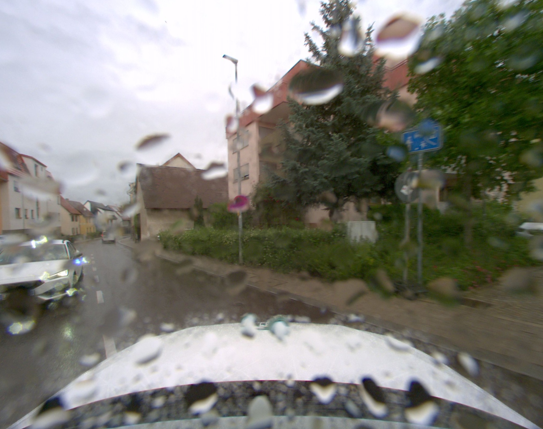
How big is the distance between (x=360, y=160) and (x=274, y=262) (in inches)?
164

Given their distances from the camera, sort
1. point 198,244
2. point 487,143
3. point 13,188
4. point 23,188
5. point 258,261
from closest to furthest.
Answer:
point 487,143, point 258,261, point 198,244, point 13,188, point 23,188

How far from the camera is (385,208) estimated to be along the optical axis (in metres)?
13.6

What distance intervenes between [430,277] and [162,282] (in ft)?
23.1

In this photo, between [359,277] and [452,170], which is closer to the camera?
[359,277]

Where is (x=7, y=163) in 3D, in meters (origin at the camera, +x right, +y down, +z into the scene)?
(-27.18, -5.19, 25.20)

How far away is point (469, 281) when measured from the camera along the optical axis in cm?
542

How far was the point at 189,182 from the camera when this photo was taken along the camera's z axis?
1249 inches

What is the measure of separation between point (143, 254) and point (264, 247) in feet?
80.1

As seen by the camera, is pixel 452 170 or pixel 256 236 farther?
pixel 256 236

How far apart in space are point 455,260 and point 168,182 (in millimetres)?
29743

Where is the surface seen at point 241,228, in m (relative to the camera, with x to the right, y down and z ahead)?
(-2.33, 1.05, 19.04)

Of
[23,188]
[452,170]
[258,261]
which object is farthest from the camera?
[23,188]

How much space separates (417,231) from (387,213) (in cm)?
590

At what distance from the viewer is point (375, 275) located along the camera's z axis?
20.3 feet

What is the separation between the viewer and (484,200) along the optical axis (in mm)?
9603

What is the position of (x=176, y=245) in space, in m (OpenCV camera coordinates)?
(-6.82, 2.19, 17.65)

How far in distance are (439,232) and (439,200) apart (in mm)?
7734

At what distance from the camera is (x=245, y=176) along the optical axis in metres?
22.7

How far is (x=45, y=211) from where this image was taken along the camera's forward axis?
116 ft

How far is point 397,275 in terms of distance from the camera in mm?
5609

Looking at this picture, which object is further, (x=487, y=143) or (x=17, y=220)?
(x=17, y=220)

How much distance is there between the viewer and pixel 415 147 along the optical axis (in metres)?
5.27
